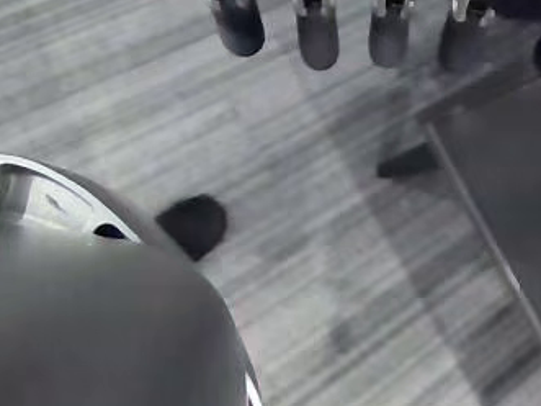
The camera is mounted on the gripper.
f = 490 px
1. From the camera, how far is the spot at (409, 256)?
63.5 cm
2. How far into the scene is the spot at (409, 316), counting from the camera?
63.0 cm
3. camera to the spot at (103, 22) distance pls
60.4 cm
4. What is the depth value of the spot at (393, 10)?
16.7 cm
